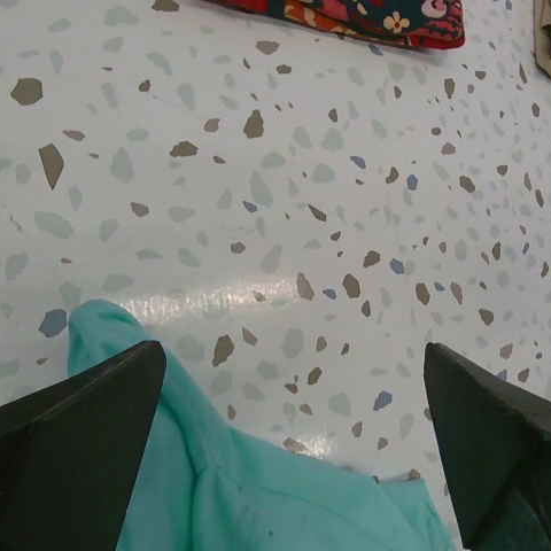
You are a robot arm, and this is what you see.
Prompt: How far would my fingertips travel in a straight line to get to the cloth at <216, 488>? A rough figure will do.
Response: 12 cm

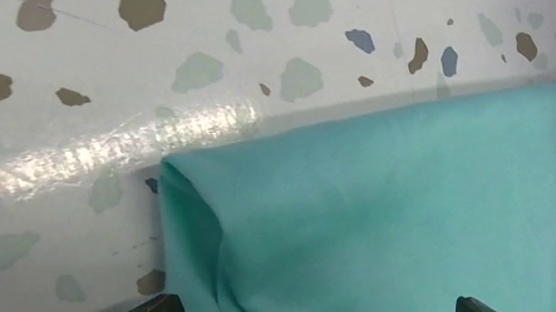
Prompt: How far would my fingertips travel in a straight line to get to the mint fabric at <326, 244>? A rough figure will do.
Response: 3 cm

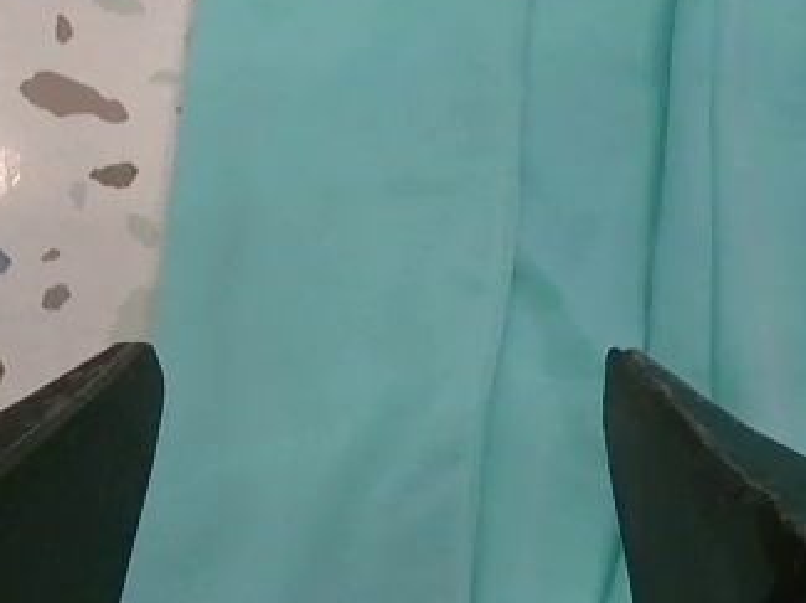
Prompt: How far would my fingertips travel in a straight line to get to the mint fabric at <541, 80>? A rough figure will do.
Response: 19 cm

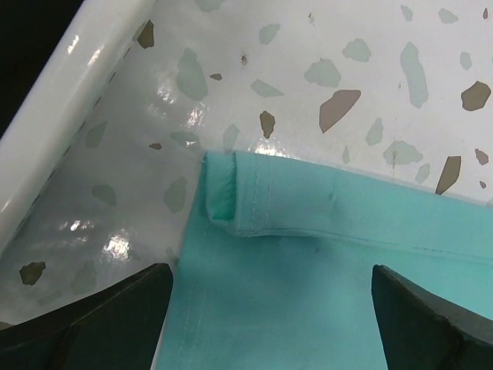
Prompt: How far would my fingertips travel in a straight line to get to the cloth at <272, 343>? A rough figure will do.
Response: 6 cm

